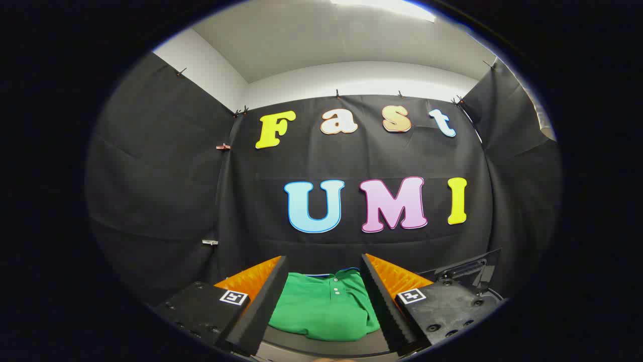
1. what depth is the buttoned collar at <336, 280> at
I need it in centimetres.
30.2 centimetres
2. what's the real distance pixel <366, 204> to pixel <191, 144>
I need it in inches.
43.8 inches
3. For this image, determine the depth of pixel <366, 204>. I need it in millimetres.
875 millimetres
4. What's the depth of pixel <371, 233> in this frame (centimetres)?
83.3 centimetres
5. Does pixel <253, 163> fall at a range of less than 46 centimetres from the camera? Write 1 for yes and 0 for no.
0
